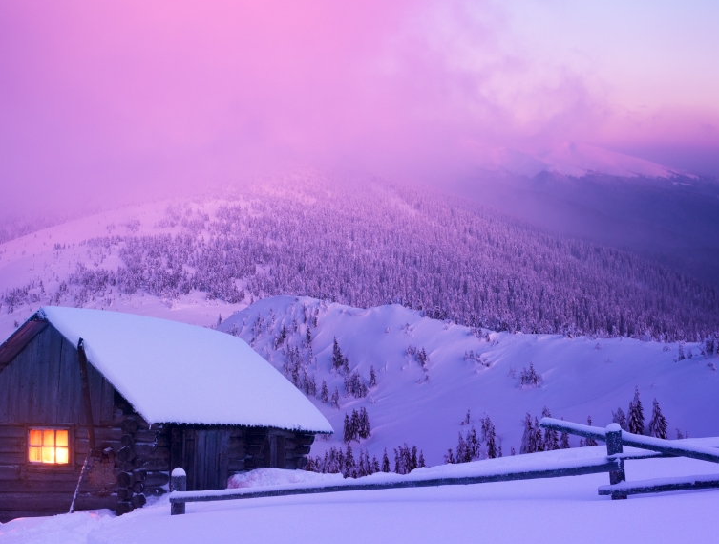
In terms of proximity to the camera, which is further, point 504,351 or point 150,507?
point 504,351

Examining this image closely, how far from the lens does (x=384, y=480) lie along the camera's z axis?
31.0 ft

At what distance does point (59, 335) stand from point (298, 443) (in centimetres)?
896

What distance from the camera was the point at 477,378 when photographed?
41.7 metres

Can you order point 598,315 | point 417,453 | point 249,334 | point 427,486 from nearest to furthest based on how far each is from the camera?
point 427,486 → point 417,453 → point 249,334 → point 598,315

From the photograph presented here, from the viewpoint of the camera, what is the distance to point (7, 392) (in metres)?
18.1

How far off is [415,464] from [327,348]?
2242 centimetres

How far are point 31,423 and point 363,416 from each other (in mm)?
23730

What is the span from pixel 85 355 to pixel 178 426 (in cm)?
327

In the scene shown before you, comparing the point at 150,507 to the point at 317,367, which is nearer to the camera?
the point at 150,507

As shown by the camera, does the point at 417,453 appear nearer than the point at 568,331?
Yes

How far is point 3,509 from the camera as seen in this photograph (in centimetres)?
1768

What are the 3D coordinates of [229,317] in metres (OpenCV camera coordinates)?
(-12.74, 4.53, 63.33)

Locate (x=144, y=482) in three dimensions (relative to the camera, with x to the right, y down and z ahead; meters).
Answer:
(-5.72, 5.60, 17.07)

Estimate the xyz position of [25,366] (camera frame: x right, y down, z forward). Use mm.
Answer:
(-9545, 2716, 18074)

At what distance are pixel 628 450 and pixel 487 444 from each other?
17.5 metres

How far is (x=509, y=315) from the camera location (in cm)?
7578

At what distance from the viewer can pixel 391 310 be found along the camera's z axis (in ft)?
177

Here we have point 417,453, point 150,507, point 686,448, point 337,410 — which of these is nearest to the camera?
point 686,448

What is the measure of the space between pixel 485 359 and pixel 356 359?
10182 mm

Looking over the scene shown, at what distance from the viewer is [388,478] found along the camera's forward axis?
9717mm

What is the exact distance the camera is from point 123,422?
17.1 metres

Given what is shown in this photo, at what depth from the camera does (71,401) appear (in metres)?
17.7
